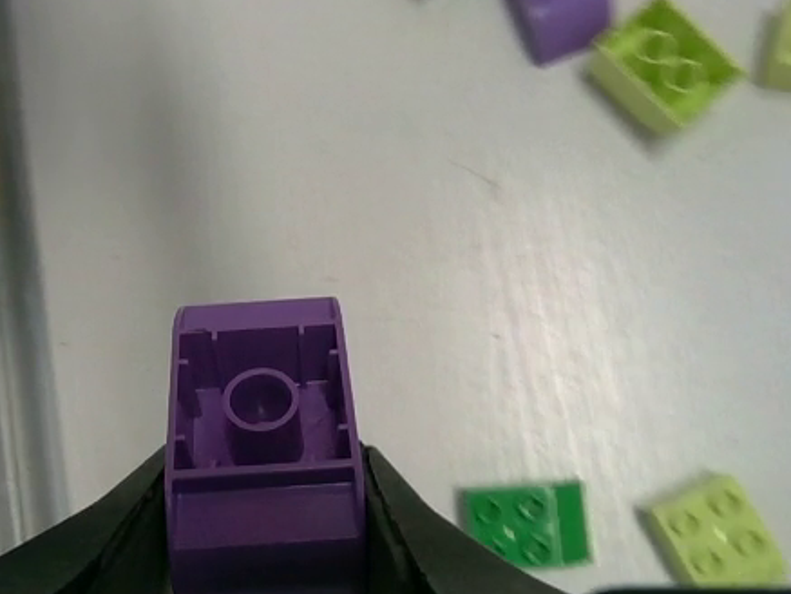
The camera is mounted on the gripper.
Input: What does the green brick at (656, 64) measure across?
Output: 48 mm
